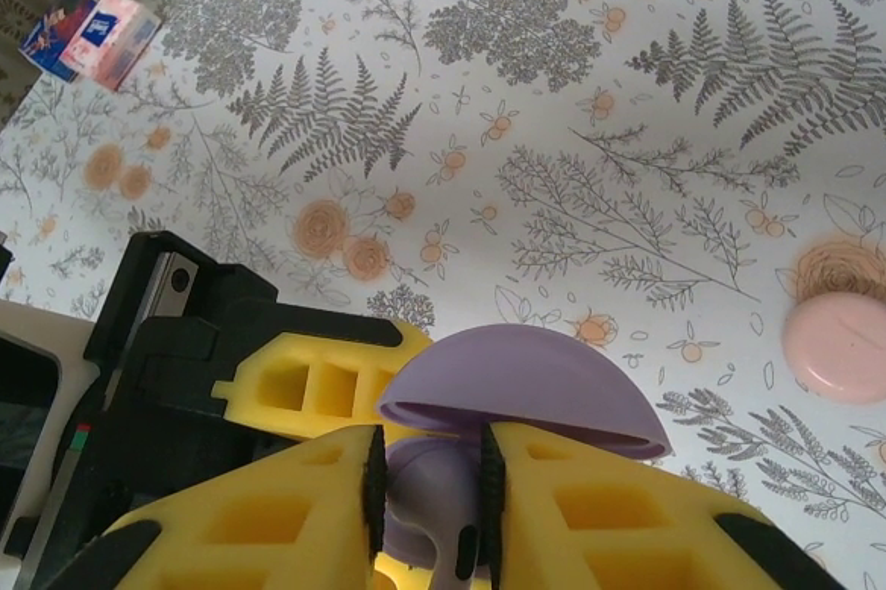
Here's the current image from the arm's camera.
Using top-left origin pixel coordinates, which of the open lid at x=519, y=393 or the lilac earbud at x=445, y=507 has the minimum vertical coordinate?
the open lid
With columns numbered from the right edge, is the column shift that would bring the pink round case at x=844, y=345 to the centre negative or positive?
positive
